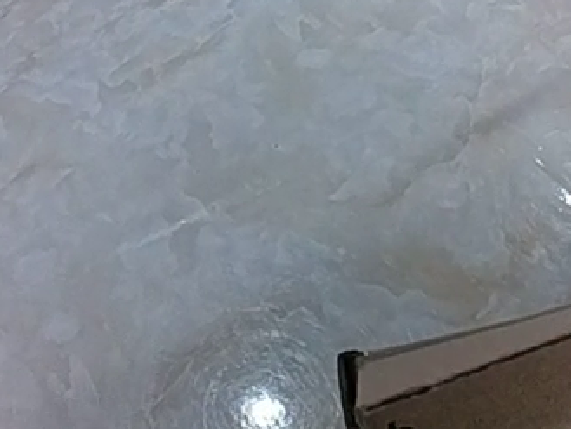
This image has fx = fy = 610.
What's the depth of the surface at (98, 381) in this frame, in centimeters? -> It's about 24.1 centimeters away.
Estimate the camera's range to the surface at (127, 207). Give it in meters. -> Maybe 0.274 meters.
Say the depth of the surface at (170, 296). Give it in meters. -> Maybe 0.253 meters.
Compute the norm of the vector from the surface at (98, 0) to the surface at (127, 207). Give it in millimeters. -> 142 millimeters
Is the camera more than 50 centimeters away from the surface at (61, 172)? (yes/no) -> No.
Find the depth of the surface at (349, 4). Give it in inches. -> It's roughly 12.2 inches from the lens.
